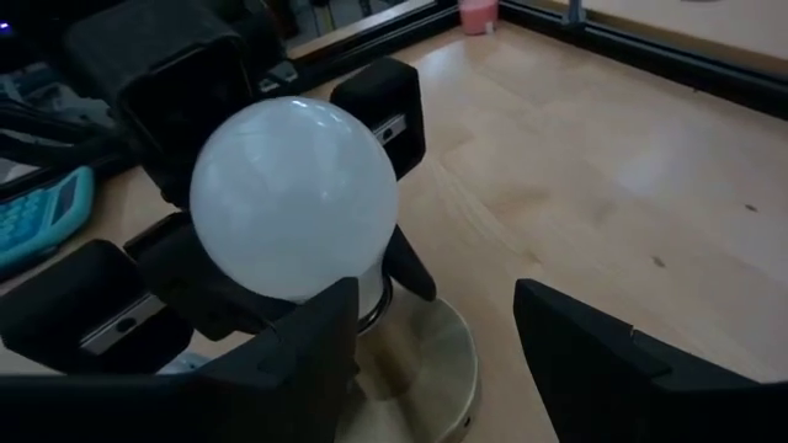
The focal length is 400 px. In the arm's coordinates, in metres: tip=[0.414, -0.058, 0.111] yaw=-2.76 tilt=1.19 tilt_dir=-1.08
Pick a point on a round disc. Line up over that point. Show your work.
Round disc: pixel (440, 361)
Going straight down, the gripper lands at: (485, 441)
Offset right in the picture ≈ -0.015 m
Offset up in the picture ≈ 0.034 m
Picture right, in the arm's axes = (cos(yaw), sin(yaw)) = (cos(-2.76), sin(-2.76)) = (-0.928, -0.372)
Picture up, in the arm's axes = (-sin(yaw), cos(yaw)) = (0.372, -0.928)
Move = offset right × picture right + offset up × picture up = -0.015 × (-0.928, -0.372) + 0.034 × (0.372, -0.928) = (0.027, -0.026) m
Target = tip + move = (0.414, -0.058) + (0.027, -0.026) = (0.441, -0.084) m
Distance to move = √(0.027² + (-0.026)²) = 0.037 m
Already lined up (within 0.02 m)? 0.037 ≥ 0.02, so no
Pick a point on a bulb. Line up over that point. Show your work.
Bulb: pixel (293, 196)
Going straight down, the gripper lands at: (485, 441)
Offset right in the picture ≈ -0.030 m
Offset up in the picture ≈ 0.015 m
Picture right, in the arm's axes = (cos(yaw), sin(yaw)) = (cos(-2.76), sin(-2.76)) = (-0.928, -0.372)
Picture up, in the arm's axes = (-sin(yaw), cos(yaw)) = (0.372, -0.928)
Move = offset right × picture right + offset up × picture up = -0.030 × (-0.928, -0.372) + 0.015 × (0.372, -0.928) = (0.033, -0.003) m
Target = tip + move = (0.414, -0.058) + (0.033, -0.003) = (0.447, -0.061) m
Distance to move = √(0.033² + (-0.003)²) = 0.033 m
Already lined up (within 0.02 m)? 0.033 ≥ 0.02, so no
